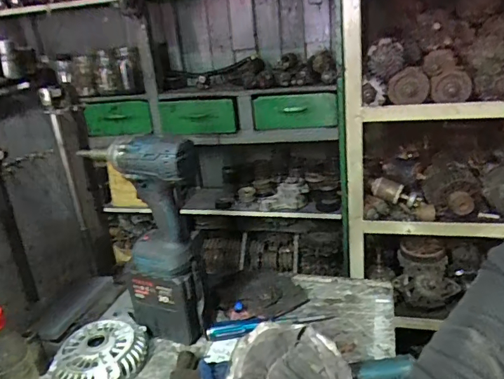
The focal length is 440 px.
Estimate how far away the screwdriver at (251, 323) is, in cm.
70.2
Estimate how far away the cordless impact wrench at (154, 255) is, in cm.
66.1
